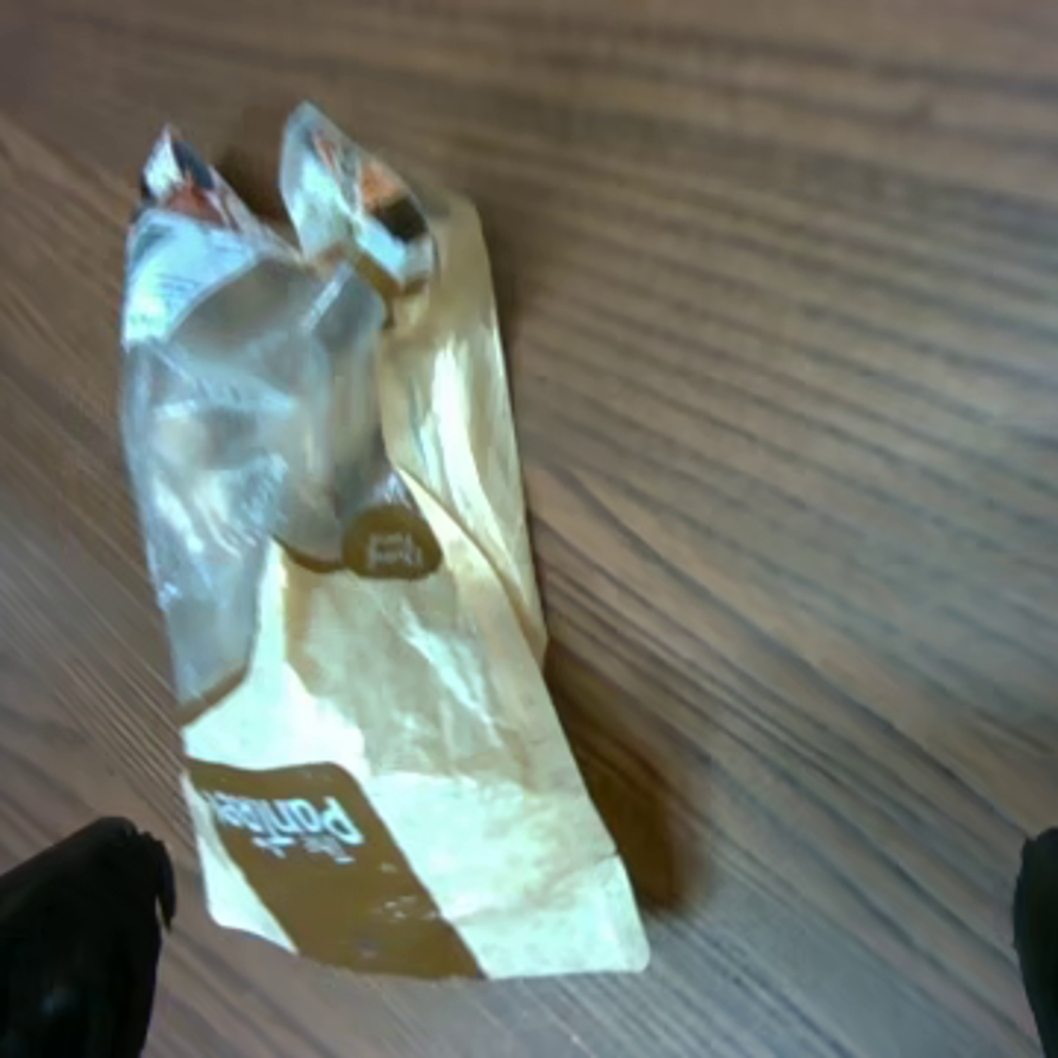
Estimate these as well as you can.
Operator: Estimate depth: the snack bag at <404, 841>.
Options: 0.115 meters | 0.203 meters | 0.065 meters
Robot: 0.203 meters
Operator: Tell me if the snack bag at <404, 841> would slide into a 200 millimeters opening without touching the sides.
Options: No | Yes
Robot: Yes
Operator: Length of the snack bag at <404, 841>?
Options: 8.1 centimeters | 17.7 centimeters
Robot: 17.7 centimeters
